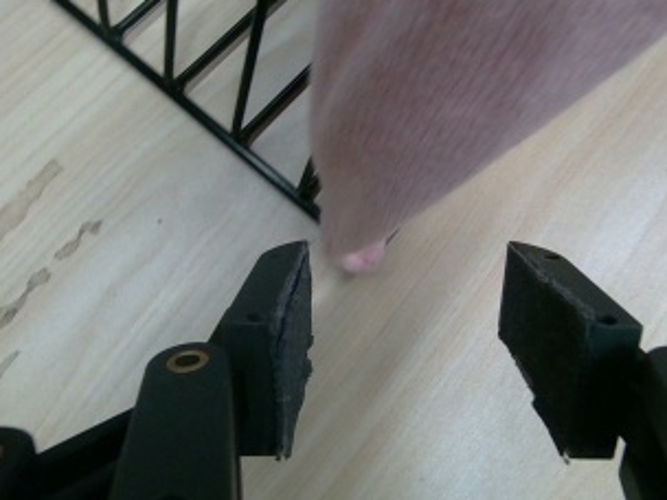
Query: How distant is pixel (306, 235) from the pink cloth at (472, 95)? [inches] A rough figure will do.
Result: The straight-line distance between the pink cloth at (472, 95) and pixel (306, 235) is 4 in.
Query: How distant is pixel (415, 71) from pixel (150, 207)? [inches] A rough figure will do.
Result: The straight-line distance between pixel (150, 207) and pixel (415, 71) is 5 in.
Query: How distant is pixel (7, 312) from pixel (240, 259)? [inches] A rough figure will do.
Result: The straight-line distance between pixel (240, 259) and pixel (7, 312) is 3 in.
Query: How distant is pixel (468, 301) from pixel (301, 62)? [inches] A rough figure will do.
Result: The straight-line distance between pixel (301, 62) and pixel (468, 301) is 4 in.
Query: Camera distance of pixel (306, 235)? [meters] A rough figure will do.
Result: Looking through the camera, pixel (306, 235) is about 0.17 m away.
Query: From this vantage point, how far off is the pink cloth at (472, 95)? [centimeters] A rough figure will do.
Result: In camera coordinates, the pink cloth at (472, 95) has a depth of 7 cm.
